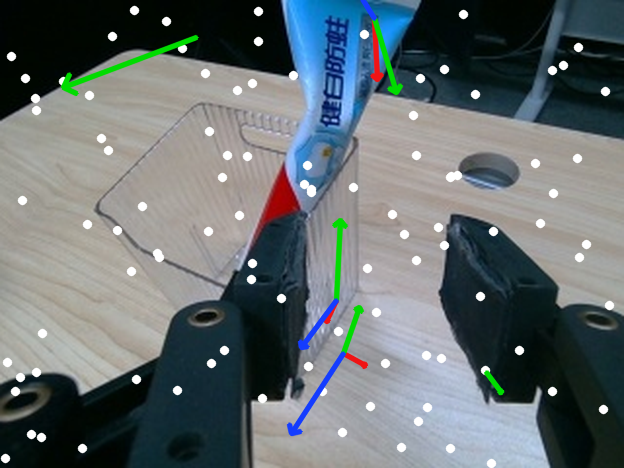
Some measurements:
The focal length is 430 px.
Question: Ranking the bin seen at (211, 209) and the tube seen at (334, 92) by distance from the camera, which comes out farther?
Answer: the bin

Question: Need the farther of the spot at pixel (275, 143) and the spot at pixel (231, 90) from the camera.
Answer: the spot at pixel (231, 90)

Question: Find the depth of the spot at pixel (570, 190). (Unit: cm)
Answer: ~32.3 cm

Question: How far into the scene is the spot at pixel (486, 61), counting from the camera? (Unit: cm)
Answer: ~173.4 cm

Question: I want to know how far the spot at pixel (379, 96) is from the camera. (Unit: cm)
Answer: ~45.8 cm

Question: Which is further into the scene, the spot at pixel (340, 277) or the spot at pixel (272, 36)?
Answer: the spot at pixel (272, 36)

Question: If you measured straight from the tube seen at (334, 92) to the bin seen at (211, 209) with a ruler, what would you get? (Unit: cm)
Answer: ~14.8 cm

